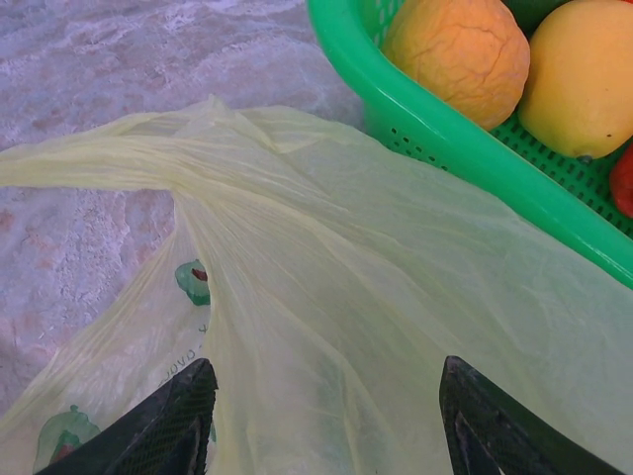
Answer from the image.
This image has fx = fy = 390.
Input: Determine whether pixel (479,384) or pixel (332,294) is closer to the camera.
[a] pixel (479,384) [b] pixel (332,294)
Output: [a] pixel (479,384)
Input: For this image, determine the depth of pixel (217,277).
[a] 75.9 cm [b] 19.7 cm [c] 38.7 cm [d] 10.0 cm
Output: [b] 19.7 cm
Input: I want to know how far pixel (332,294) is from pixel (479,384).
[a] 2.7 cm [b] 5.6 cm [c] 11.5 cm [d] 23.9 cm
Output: [c] 11.5 cm
